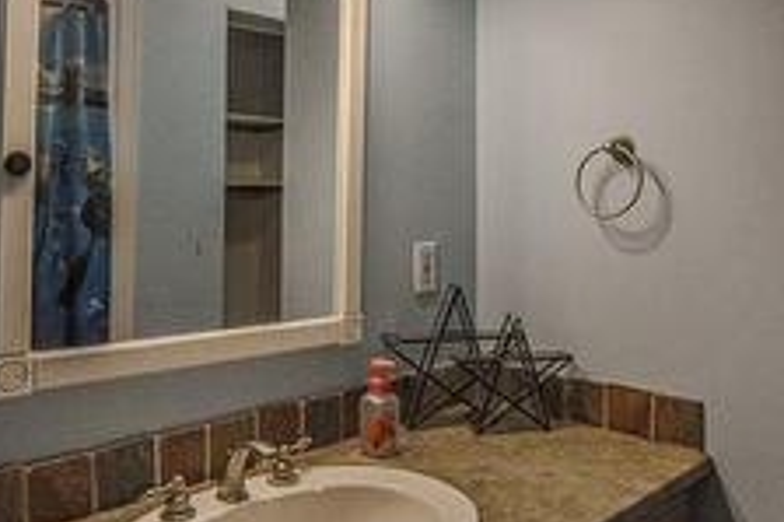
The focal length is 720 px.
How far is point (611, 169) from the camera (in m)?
1.352
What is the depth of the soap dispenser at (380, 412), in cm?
121.3
